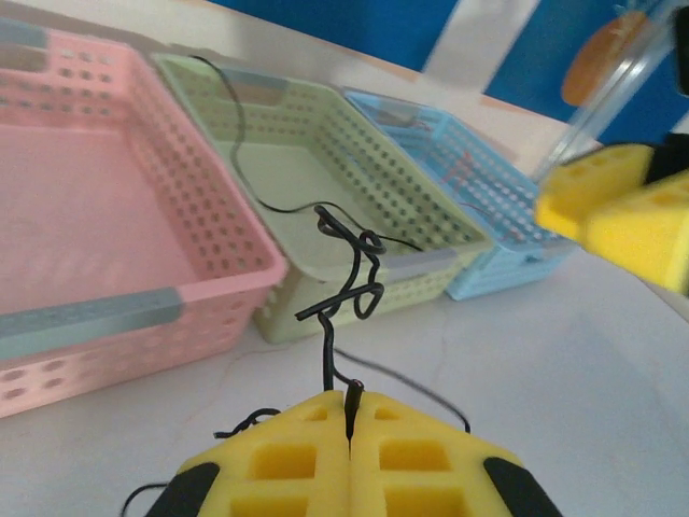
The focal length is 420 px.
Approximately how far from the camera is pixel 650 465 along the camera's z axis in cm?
36.3

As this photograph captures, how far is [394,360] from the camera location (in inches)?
13.17

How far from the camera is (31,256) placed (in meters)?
0.268

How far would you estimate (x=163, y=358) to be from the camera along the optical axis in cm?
23.6

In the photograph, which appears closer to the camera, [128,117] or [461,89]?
[128,117]

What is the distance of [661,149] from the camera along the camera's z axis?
0.203 meters

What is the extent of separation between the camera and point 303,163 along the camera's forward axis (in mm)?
511

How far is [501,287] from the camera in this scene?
18.37 inches

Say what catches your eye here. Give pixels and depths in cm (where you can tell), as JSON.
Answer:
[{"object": "green basket", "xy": [431, 264], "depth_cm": 31.0}, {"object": "black cable", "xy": [350, 282]}]

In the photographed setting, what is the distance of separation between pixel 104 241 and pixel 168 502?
0.952 feet

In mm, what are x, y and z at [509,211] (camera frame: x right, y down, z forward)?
(223, -63, 572)

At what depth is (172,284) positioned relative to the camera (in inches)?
11.71

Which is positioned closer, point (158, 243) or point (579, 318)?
point (158, 243)

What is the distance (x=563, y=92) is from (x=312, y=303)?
0.676m

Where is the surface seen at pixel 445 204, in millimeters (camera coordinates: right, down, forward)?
(95, -51, 403)

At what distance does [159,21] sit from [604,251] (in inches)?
17.33

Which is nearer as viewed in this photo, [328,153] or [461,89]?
[328,153]

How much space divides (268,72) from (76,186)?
0.232 meters
